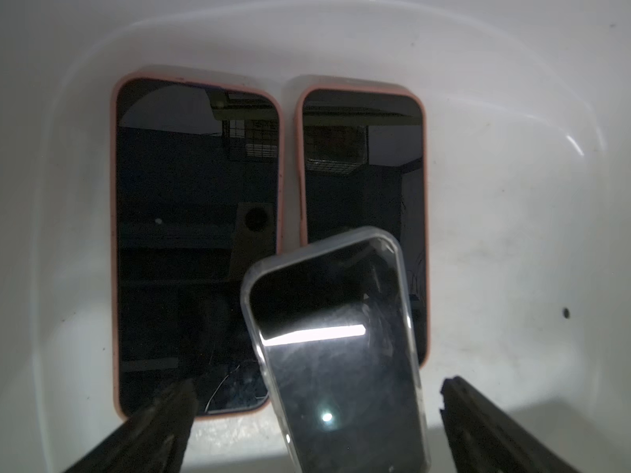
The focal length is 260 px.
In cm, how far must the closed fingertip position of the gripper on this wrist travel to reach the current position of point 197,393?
7.0

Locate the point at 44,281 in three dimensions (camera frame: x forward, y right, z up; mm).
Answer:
(120, -123, -19)

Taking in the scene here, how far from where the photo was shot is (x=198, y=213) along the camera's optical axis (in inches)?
4.89

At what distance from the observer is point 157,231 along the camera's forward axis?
121 mm

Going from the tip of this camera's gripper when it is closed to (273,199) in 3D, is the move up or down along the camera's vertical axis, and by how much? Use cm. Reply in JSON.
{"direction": "up", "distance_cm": 6.9}

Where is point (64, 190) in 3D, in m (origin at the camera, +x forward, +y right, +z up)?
(0.120, -0.114, 0.020)

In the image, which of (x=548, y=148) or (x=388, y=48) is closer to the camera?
(x=388, y=48)

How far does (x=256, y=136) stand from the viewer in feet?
0.42

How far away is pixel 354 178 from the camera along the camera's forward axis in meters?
0.14

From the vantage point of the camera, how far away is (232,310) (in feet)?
0.43

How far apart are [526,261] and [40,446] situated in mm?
285

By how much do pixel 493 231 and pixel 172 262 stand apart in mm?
186

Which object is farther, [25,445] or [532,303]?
[532,303]

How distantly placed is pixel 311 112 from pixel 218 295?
96 millimetres

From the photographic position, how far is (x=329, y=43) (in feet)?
0.40

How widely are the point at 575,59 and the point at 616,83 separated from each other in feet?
0.11

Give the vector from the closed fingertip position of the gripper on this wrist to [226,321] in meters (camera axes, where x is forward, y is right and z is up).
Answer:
(0.035, -0.044, 0.012)

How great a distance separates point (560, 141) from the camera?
17.4 cm

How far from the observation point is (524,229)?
6.83 inches

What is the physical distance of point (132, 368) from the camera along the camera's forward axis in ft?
0.40

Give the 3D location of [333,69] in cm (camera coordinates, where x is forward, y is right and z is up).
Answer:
(13.0, 0.9, 7.7)

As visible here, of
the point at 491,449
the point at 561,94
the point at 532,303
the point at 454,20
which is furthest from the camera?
the point at 532,303

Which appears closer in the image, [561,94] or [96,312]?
[96,312]

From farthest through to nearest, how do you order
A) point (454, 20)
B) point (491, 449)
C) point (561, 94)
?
1. point (561, 94)
2. point (454, 20)
3. point (491, 449)

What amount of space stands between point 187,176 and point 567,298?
25.3cm

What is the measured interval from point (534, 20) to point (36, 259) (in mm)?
241

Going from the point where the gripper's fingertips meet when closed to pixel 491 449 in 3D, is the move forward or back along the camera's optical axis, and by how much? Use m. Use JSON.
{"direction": "back", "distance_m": 0.026}
